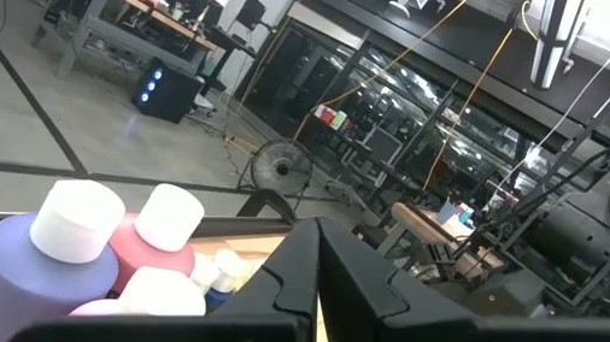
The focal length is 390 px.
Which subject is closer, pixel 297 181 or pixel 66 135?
pixel 66 135

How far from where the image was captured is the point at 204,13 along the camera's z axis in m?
3.71

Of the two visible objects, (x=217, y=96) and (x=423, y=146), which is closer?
(x=423, y=146)

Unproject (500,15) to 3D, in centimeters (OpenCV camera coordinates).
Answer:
(208.1, -166.2, 418.3)

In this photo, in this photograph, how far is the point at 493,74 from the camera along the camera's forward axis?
13.765 feet

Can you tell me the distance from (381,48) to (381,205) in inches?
73.52

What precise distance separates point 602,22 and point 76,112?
4290 mm

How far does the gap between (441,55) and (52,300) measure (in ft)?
15.64

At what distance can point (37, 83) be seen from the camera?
276.0cm

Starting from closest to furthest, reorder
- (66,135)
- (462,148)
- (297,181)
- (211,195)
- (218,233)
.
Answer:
(218,233), (66,135), (211,195), (297,181), (462,148)

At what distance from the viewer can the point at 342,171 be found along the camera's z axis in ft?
15.38

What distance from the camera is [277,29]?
514.8cm

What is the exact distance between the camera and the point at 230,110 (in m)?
4.99

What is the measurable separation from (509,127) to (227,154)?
295.3 centimetres

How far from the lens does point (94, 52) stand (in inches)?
136.30

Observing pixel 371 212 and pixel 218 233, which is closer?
pixel 218 233

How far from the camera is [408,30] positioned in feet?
15.06

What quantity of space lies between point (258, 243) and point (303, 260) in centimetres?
54.6

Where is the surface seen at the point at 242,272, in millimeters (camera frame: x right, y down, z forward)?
(-47, 76, 292)

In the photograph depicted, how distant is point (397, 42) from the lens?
15.168 ft

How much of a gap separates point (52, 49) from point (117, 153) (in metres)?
1.61

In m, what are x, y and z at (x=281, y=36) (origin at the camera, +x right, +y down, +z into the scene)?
(-0.316, -1.788, 5.150)

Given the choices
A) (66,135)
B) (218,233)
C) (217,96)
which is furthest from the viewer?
(217,96)
